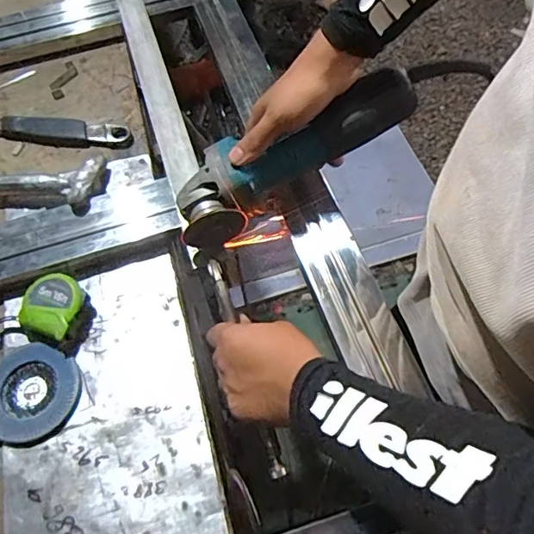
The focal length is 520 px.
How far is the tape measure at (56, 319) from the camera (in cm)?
56.3
